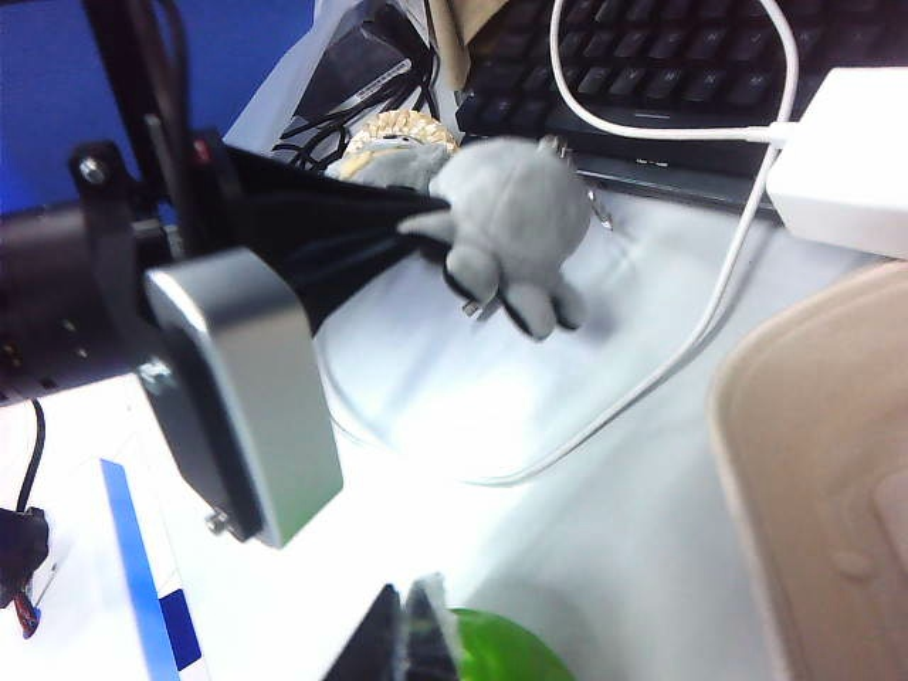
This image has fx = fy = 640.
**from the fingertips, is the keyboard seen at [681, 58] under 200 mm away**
No.

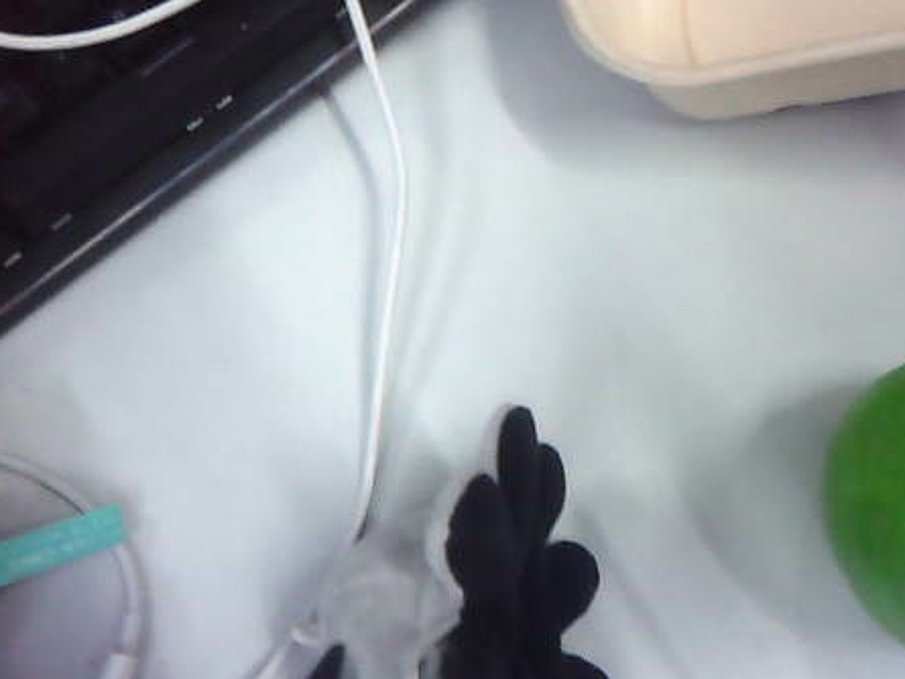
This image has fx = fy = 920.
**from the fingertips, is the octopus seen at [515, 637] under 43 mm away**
No.

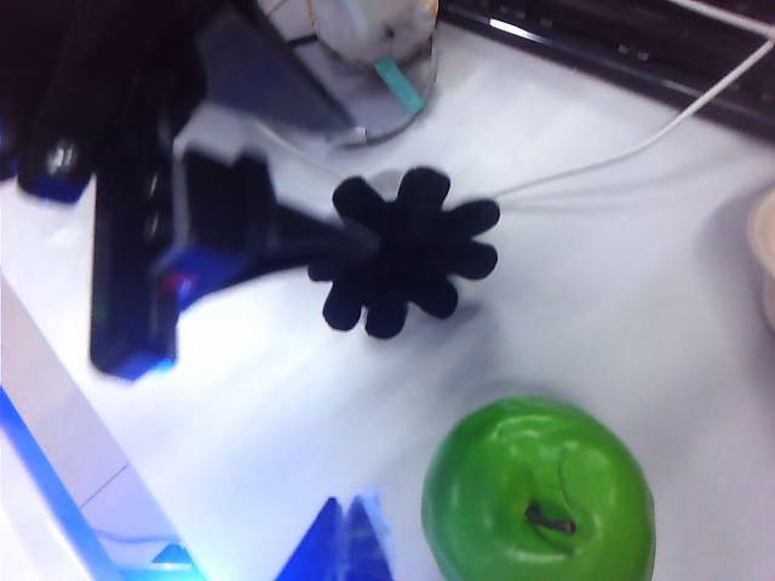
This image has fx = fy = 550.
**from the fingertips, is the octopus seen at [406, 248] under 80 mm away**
No.

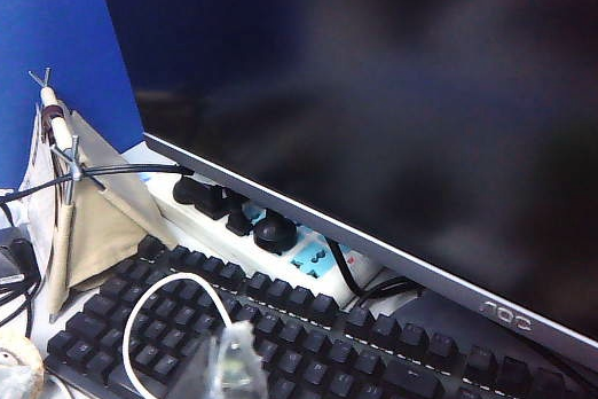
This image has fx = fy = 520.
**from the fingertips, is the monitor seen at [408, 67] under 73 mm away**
No.

